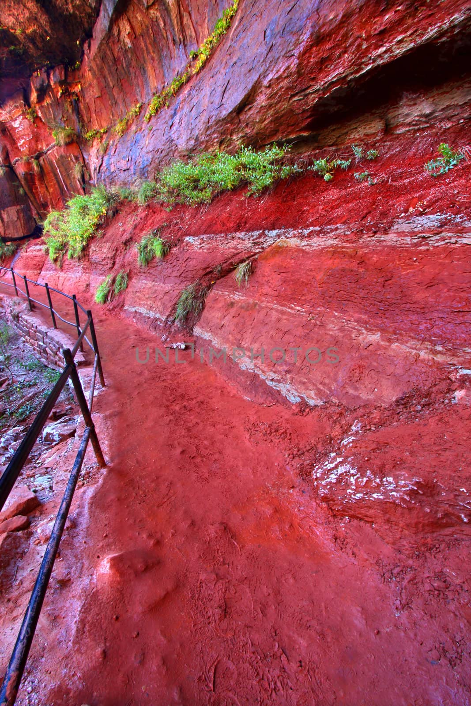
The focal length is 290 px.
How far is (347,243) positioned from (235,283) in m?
2.08

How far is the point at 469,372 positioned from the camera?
2574mm

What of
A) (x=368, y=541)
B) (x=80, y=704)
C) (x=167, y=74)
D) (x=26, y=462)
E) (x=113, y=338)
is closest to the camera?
(x=80, y=704)

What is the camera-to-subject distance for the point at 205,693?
1432mm

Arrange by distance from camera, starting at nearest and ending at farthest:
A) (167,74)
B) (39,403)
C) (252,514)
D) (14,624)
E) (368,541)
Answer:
(14,624) < (368,541) < (252,514) < (39,403) < (167,74)

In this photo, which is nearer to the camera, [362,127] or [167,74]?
[362,127]

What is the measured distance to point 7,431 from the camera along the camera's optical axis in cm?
448

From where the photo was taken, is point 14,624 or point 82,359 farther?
point 82,359

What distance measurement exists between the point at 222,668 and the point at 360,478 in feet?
4.85

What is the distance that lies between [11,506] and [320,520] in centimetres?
251

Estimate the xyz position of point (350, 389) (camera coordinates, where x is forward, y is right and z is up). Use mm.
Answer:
(3236, 1275, -403)

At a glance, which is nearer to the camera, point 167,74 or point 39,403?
point 39,403

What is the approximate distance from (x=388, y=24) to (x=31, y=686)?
648cm

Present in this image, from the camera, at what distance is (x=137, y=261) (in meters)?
8.34

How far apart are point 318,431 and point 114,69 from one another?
13.8 meters

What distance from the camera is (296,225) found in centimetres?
449

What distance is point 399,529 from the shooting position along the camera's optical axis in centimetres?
196

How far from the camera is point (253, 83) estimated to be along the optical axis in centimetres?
523

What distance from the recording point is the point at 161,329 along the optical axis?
6.73 m

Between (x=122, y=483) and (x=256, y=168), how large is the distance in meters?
5.49

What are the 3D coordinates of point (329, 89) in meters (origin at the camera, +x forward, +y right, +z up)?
(4.14, 1.33, 3.73)

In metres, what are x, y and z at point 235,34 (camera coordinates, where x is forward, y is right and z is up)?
(6.01, 0.00, 6.56)

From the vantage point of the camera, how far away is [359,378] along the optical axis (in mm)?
3191
